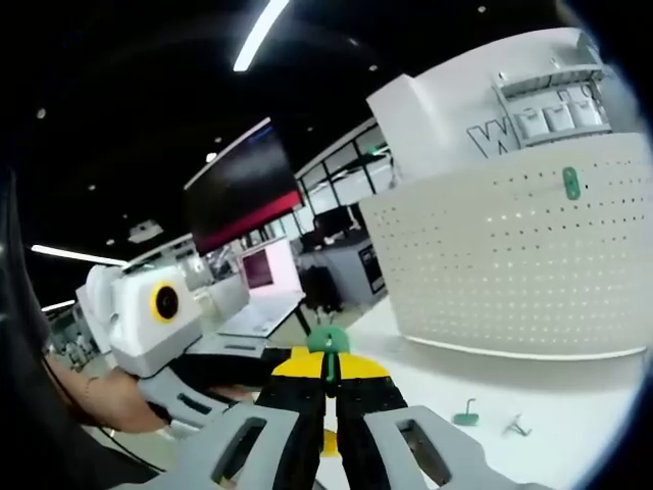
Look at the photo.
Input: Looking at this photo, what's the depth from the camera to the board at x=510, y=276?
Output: about 258 millimeters
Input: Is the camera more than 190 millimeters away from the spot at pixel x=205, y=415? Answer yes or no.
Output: no
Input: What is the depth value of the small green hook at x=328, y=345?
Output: about 120 millimeters
